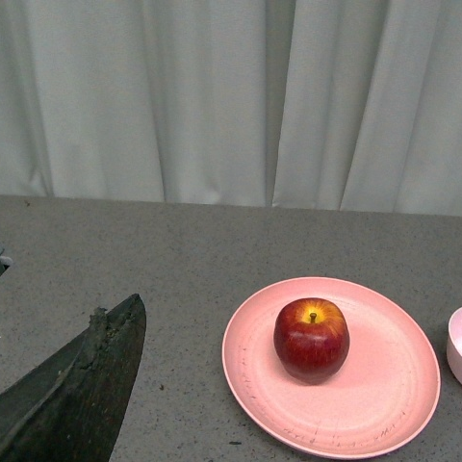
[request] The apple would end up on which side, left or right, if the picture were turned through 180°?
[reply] left
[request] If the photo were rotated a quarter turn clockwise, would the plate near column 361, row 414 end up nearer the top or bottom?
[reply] bottom
